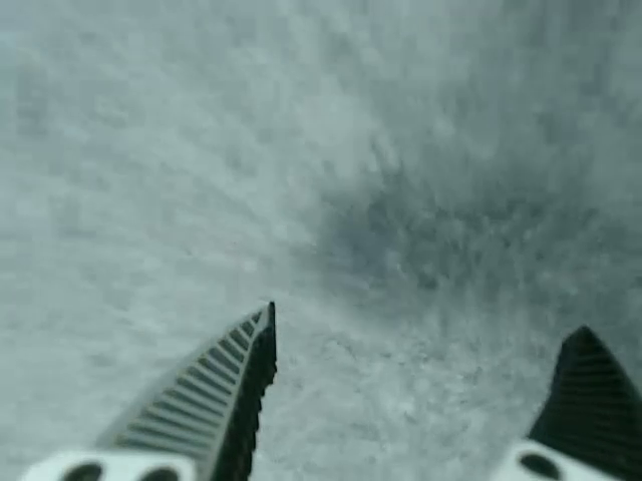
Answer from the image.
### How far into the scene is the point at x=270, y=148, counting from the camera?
18.1 cm

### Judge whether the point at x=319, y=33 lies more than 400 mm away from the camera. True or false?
false

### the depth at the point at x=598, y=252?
15.3 cm

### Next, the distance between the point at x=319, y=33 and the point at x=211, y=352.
12.2 cm

